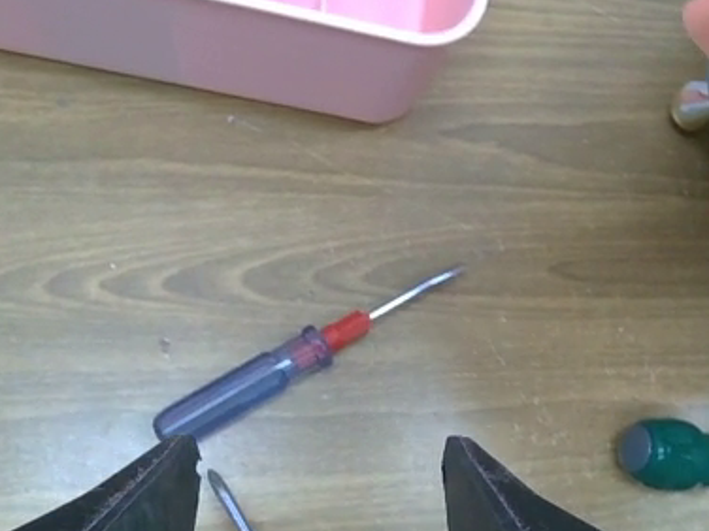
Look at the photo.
Putting the green stubby screwdriver at <668, 454> and the blue-handled screwdriver at <261, 379> in a lunchbox without changing their sideways order in the image, on which side does the green stubby screwdriver at <668, 454> end up: right or left?
=> Right.
If the arm swaps the places of the blue-handled screwdriver at <261, 379> and the green stubby screwdriver at <668, 454>, which way does the green stubby screwdriver at <668, 454> travel in the image, right or left?
=> Left.
